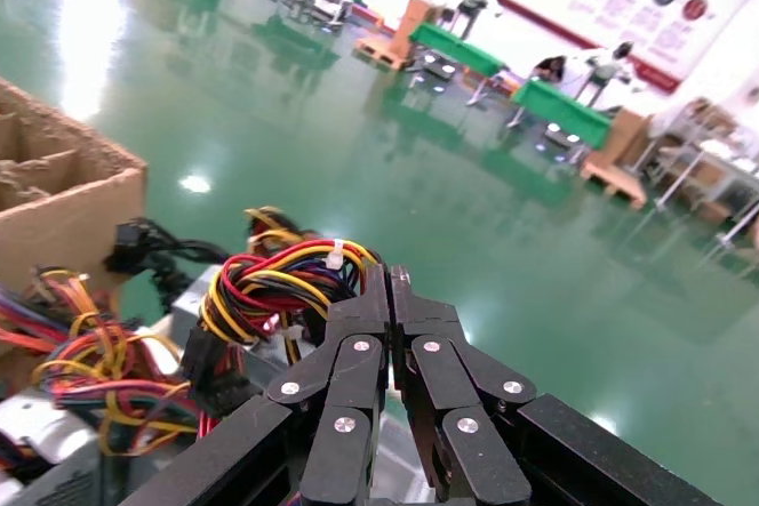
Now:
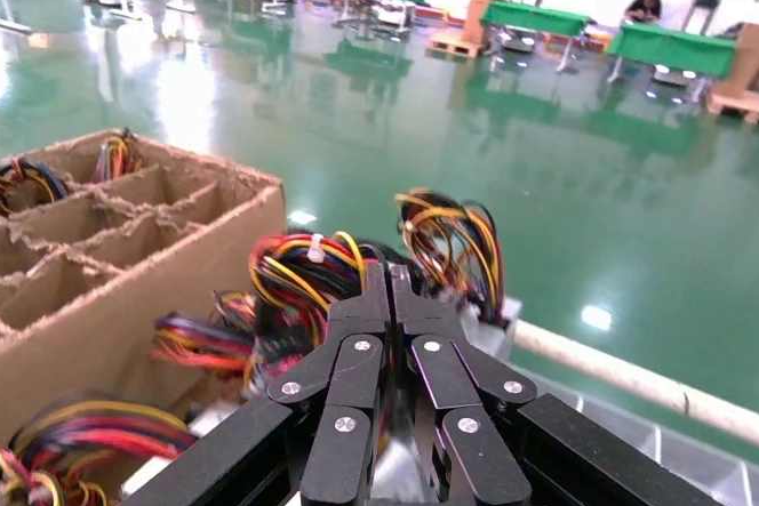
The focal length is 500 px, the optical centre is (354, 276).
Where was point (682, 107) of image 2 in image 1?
[563, 166]
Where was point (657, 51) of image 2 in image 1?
[552, 111]
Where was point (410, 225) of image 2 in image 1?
[256, 239]
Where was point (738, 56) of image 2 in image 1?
[612, 134]
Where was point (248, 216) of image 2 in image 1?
[99, 194]
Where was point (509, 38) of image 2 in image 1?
[432, 61]
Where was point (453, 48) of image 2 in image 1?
[379, 55]
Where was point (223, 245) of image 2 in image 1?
[65, 218]
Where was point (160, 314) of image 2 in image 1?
out of view
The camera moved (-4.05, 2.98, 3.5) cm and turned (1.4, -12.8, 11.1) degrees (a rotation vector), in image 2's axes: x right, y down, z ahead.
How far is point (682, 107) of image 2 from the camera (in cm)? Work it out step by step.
Same point in image 1: (563, 166)
Lens distortion: small
Without the rotation = (563, 166) rotated by (-1.4, 12.8, -11.1) degrees = (679, 111)
Disparity in y = 111 - 107 = 4 px, too small to triangulate
Depth by eye ≈ 546.1 cm
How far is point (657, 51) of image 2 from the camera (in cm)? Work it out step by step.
Same point in image 1: (552, 111)
Lens distortion: small
Without the rotation = (552, 111) rotated by (-1.4, 12.8, -11.1) degrees = (652, 56)
Disparity in x = 652 - 657 = -5 px, too small to triangulate
Depth by eye ≈ 557.0 cm
